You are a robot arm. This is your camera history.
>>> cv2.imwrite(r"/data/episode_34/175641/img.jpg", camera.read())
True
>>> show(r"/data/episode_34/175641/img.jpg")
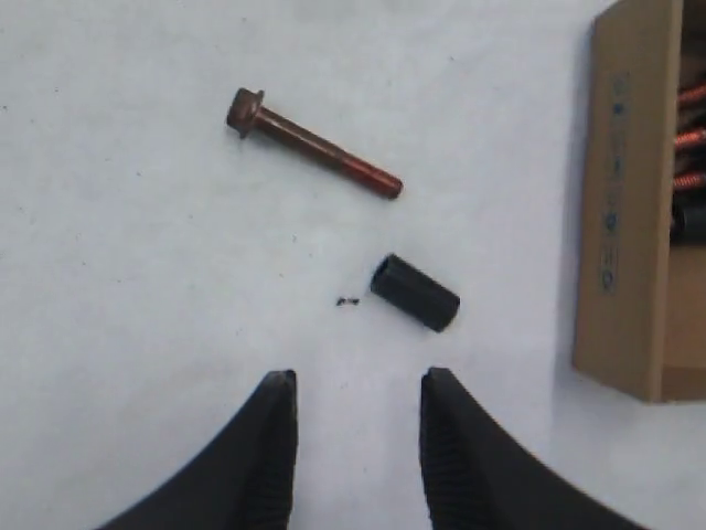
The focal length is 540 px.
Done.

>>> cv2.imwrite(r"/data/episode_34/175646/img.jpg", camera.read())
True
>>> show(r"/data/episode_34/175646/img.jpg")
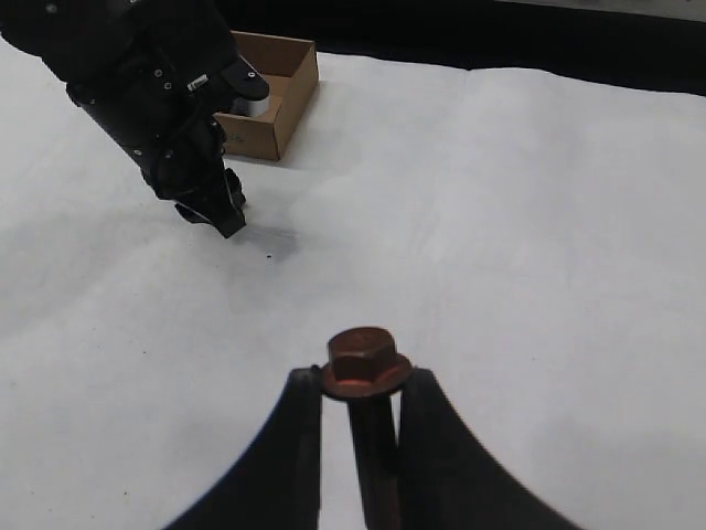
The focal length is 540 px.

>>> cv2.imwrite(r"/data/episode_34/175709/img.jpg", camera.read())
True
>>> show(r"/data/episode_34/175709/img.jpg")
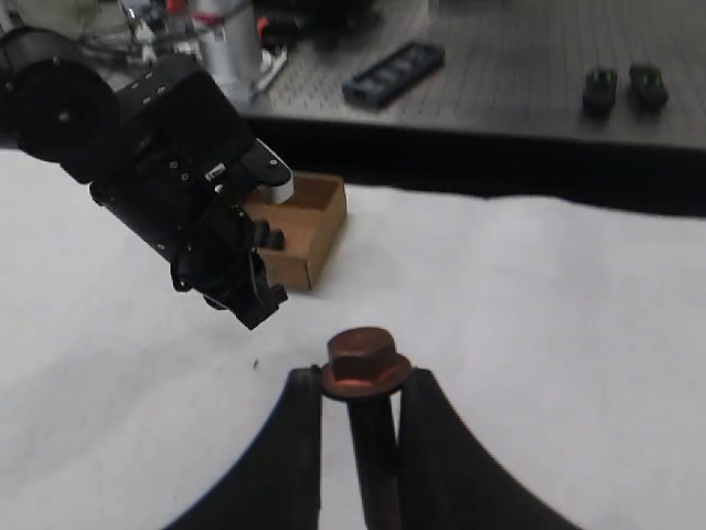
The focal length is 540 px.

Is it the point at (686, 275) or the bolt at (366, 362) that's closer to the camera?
The bolt at (366, 362)
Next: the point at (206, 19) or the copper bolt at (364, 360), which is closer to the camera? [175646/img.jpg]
The copper bolt at (364, 360)
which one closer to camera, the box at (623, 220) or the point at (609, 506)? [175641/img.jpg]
The box at (623, 220)
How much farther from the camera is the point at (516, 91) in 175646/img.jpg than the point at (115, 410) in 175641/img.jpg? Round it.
38 cm
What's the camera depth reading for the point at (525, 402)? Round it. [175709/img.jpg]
48 cm
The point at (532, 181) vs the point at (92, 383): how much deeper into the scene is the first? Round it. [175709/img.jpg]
21 cm
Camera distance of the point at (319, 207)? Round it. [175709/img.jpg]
69 cm
